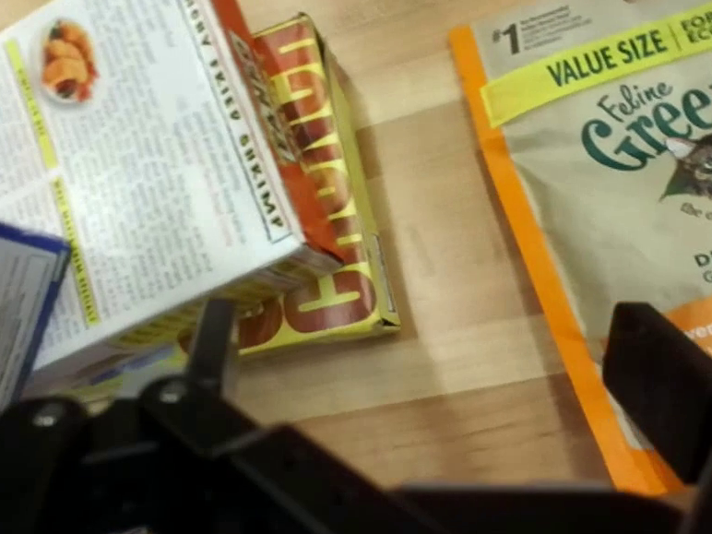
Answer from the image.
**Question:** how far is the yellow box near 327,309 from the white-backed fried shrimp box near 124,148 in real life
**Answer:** Approx. 100 millimetres

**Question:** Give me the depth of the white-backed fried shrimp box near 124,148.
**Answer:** Approx. 243 millimetres

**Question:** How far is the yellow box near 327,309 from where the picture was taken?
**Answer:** Approx. 272 millimetres

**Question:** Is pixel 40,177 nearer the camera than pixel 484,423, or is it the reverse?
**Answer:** Pixel 40,177

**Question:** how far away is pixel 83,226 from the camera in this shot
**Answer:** Approx. 242 millimetres

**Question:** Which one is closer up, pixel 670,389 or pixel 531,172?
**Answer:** Pixel 670,389

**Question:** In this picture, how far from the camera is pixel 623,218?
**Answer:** Approx. 277 millimetres

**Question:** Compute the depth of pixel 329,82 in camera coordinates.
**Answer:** Approx. 297 millimetres

